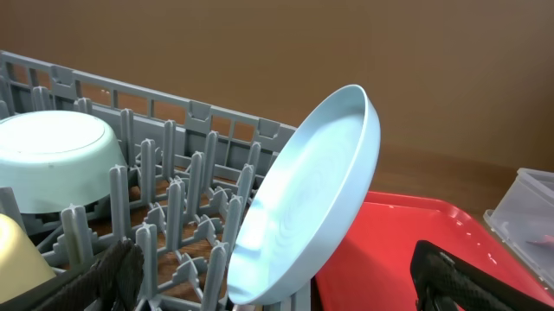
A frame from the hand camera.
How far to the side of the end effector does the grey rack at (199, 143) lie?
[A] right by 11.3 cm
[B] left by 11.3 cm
[B]
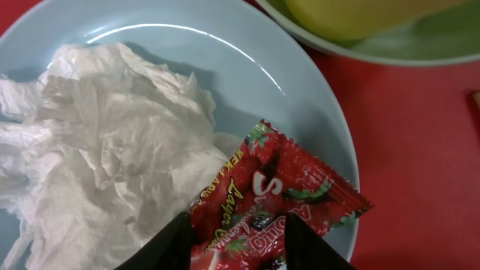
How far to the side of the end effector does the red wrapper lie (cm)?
Right by 1.2 cm.
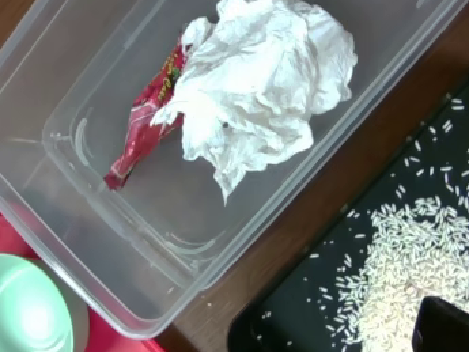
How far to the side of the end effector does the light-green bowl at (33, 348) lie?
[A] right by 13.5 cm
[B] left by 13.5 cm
[B]
